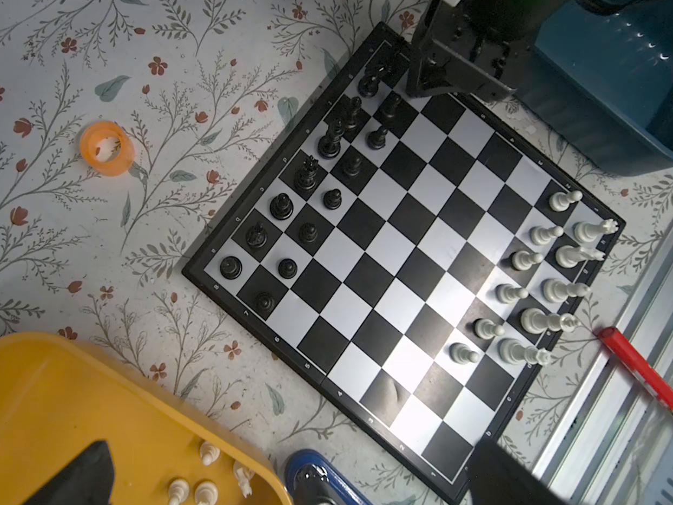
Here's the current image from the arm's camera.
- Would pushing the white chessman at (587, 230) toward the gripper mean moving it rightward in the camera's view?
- No
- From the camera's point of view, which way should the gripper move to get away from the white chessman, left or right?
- Left
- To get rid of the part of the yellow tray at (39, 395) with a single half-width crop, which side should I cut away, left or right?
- Left
